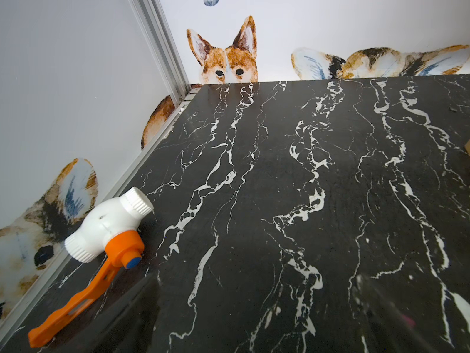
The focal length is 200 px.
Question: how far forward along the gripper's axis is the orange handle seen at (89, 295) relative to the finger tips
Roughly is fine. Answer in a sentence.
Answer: The fingertips would draw level with the orange handle seen at (89, 295) after a forward move of 4 centimeters.

